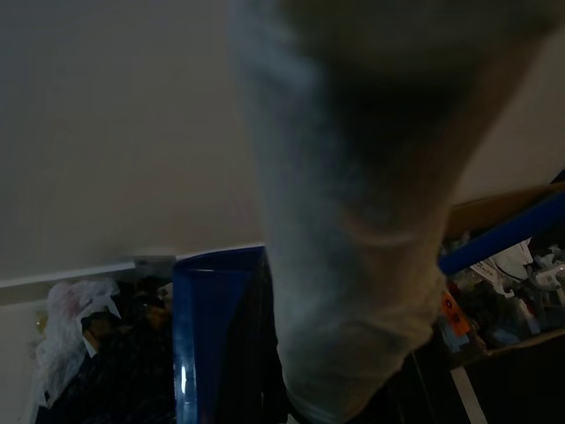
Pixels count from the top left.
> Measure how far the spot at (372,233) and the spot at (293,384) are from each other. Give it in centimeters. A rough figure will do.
About 3cm.
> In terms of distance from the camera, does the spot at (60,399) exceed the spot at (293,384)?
yes
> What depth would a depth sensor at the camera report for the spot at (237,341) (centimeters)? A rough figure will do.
7cm or so.
